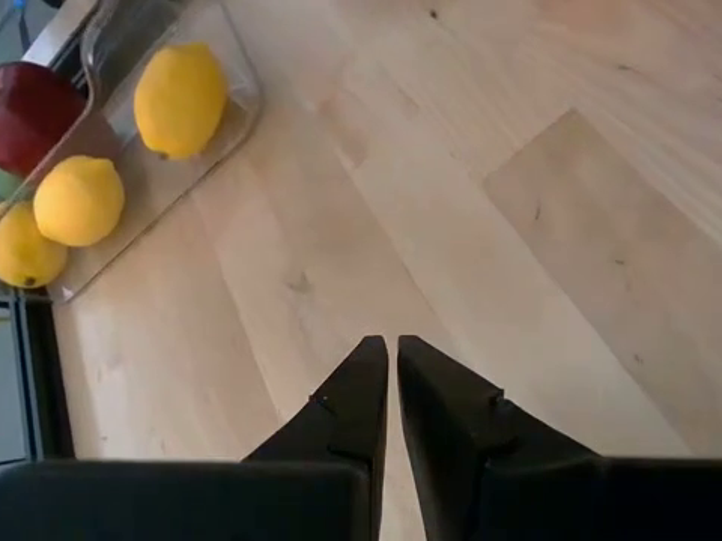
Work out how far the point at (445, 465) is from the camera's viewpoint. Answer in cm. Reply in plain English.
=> I'd estimate 7.9 centimeters.
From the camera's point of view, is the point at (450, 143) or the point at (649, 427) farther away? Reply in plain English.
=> The point at (450, 143).
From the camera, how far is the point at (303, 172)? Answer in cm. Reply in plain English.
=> 26.7 centimeters, roughly.
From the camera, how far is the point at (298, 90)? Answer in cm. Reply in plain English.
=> The camera is 28.4 centimeters from the point at (298, 90).
